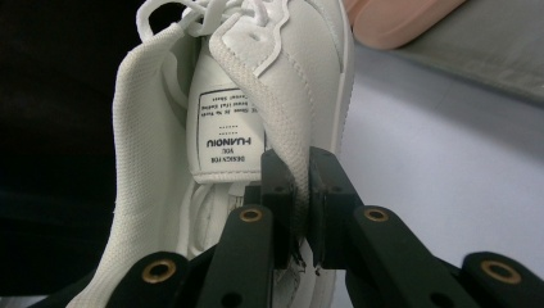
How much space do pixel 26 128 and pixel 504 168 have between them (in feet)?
4.790

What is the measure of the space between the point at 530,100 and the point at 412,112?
0.317ft

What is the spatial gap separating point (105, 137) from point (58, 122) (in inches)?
7.30

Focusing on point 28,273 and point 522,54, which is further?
point 28,273

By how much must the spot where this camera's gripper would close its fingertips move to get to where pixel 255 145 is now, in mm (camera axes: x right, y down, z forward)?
(-16, -10, 21)

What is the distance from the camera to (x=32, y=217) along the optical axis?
1265 mm

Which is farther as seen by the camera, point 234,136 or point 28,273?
point 28,273

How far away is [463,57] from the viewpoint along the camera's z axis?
29.3 cm

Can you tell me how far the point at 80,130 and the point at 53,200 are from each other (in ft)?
1.331

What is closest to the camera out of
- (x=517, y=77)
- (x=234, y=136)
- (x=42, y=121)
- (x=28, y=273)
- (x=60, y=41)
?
(x=234, y=136)

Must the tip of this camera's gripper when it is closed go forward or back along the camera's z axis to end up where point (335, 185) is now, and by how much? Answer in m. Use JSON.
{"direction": "back", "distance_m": 0.034}

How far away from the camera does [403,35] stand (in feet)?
1.047

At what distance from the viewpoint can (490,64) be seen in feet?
0.900

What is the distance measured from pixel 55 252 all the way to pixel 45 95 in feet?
2.384

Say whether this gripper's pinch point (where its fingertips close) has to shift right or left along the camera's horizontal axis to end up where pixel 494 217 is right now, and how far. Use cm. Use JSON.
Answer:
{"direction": "right", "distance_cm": 18.0}

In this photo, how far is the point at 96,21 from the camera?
1042 millimetres

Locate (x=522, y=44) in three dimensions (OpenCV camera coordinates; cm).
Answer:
(23.9, -10.4, 26.4)

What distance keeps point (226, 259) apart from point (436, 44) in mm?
358

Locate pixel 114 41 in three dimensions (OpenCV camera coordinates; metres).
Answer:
(-0.624, -0.446, 1.104)

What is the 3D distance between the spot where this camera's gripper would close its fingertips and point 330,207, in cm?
3.8

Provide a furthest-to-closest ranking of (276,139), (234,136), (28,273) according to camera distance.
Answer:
(28,273), (234,136), (276,139)

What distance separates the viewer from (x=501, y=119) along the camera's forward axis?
25.6 cm

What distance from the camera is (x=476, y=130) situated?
0.265 metres

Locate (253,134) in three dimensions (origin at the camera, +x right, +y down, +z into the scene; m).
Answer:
(-0.009, -0.009, 0.135)

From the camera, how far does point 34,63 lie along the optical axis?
100.4 centimetres

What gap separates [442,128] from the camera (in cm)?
28.5
